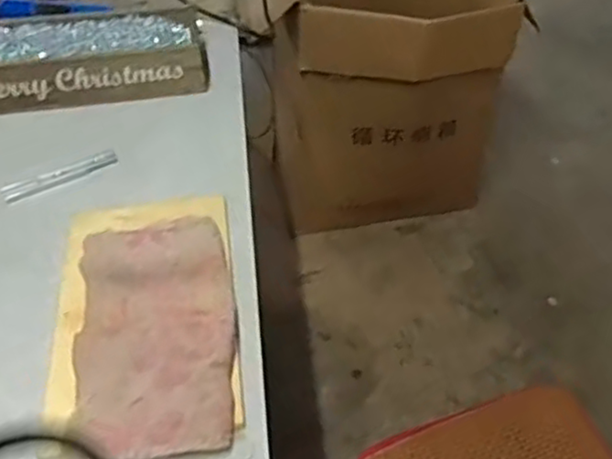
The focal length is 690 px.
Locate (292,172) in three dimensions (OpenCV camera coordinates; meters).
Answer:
(-0.029, -0.139, 1.655)

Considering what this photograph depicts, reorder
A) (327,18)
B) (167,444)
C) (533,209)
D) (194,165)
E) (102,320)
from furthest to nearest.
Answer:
(533,209) > (327,18) > (194,165) > (102,320) > (167,444)

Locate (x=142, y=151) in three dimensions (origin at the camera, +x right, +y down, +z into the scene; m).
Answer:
(-0.176, -0.087, 0.768)

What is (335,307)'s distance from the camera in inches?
60.24

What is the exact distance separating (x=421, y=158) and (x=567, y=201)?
1.789ft

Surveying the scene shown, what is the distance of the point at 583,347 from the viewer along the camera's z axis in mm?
1430

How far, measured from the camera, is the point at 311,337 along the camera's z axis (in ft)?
4.861

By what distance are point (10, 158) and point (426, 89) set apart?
2.791ft

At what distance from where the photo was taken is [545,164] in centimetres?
187.0

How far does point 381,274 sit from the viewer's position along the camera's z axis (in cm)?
157.2

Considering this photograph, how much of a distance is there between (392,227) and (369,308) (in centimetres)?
21.8

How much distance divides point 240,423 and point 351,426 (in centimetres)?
87.0

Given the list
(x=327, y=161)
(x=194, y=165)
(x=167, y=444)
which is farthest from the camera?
(x=327, y=161)

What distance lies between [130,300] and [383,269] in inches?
40.26

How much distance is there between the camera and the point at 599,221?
5.776 ft

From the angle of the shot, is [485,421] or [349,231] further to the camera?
[349,231]

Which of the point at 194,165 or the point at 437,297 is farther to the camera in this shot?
the point at 437,297

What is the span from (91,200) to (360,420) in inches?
32.93

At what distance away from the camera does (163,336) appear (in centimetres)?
56.9

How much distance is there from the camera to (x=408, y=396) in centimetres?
137.2

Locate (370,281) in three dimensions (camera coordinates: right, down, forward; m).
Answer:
(0.151, 0.115, 1.560)

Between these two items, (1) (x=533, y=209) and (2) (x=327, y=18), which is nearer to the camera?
(2) (x=327, y=18)

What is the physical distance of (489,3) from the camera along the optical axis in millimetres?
1464
